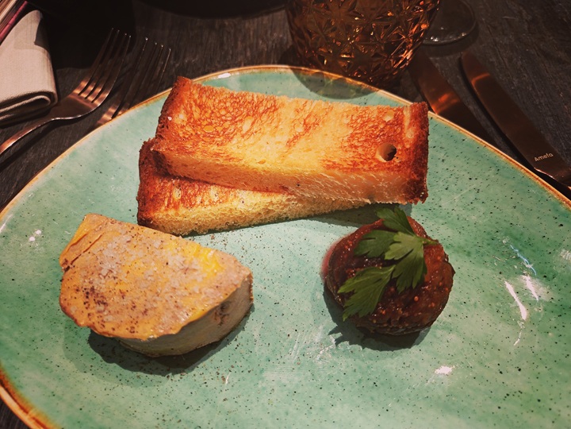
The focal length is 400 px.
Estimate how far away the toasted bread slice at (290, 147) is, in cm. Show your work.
Edges: (156, 127), (428, 157)
True size ~ 12.0 cm
Size in pixels = sqrt((428 - 156)**2 + (157 - 127)**2) = 274 px
Depth = focal length * true size / size in pixels = 400 * 12.0 / 274 = 17.5 cm
